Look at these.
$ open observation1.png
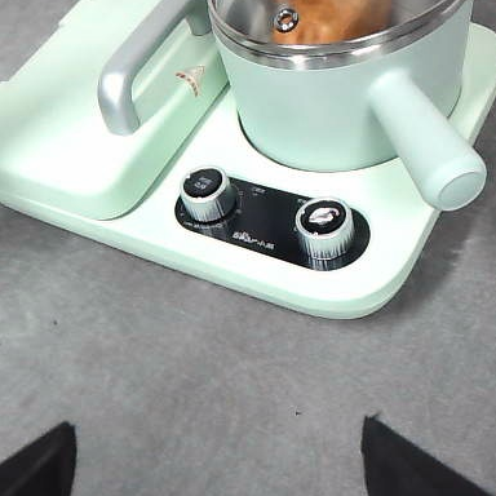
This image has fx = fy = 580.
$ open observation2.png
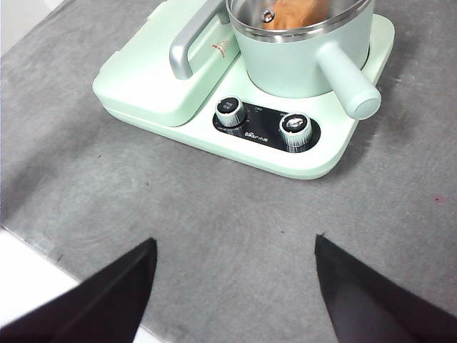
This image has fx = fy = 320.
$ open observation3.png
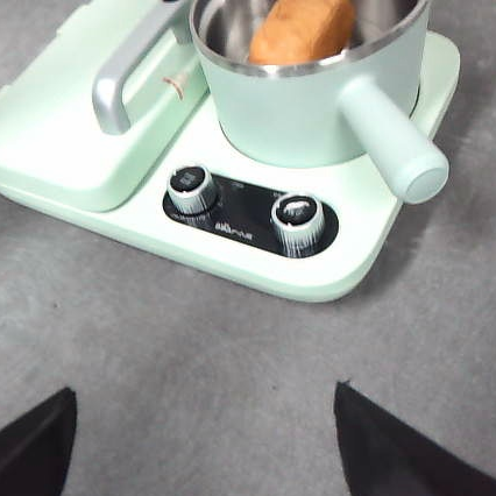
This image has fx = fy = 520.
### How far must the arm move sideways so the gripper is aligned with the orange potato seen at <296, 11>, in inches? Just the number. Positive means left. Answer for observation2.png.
-2.5

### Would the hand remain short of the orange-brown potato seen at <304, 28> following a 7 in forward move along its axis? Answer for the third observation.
Yes.

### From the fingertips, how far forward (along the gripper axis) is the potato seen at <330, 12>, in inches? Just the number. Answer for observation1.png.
10.7

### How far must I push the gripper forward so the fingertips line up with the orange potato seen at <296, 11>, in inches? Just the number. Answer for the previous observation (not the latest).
10.6

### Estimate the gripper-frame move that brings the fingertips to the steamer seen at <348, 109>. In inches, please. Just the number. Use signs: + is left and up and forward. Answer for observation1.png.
[-2.9, 2.1, 9.5]

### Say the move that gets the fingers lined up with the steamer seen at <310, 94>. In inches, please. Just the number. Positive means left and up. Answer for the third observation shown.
[-2.5, 2.4]

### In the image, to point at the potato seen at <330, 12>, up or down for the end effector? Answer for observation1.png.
up

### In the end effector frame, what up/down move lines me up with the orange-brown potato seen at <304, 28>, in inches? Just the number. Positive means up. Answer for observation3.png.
3.9

